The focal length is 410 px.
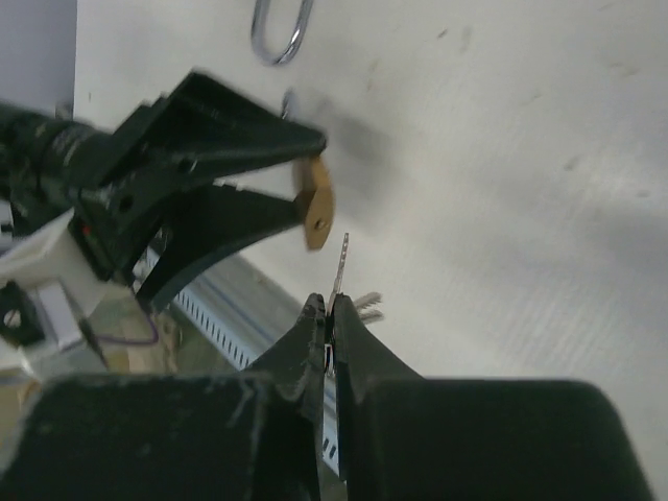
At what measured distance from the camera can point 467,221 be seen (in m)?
0.26

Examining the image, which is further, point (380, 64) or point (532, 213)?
point (380, 64)

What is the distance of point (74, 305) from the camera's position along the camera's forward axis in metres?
0.19

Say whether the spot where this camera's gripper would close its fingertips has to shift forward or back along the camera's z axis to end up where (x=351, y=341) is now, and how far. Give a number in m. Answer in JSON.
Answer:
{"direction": "back", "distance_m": 0.053}

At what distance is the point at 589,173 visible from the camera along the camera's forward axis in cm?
21.2

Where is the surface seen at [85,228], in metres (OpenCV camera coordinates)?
(-0.115, -0.012, 0.185)

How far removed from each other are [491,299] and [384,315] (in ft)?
0.27

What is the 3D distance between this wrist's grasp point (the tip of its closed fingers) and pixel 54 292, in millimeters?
123

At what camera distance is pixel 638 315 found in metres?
0.21

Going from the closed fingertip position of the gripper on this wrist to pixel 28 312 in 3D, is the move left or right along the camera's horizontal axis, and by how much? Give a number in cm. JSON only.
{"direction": "left", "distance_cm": 12.2}

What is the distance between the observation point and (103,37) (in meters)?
0.55

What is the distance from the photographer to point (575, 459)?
3.0 centimetres

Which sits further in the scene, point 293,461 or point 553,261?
point 553,261

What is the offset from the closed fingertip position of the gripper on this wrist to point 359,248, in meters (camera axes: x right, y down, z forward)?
(0.020, -0.021, 0.166)

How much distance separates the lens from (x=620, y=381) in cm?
21.5

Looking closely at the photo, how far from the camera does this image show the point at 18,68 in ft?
2.09

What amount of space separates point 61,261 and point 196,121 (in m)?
0.10

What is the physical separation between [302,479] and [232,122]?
0.627 ft

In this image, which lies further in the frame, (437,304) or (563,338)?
(437,304)

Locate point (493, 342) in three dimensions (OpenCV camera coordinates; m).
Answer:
(0.100, 0.057, 0.257)

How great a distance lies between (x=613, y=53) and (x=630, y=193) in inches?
2.74

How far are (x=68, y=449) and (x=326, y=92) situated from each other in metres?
0.32

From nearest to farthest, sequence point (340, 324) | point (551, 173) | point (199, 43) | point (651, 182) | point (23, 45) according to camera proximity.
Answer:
point (340, 324) → point (651, 182) → point (551, 173) → point (199, 43) → point (23, 45)

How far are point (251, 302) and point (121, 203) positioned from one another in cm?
25.3

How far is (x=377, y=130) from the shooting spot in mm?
291

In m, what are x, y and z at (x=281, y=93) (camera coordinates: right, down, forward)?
(-0.047, -0.137, 0.347)

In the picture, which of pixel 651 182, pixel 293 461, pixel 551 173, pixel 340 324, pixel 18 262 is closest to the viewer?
pixel 293 461
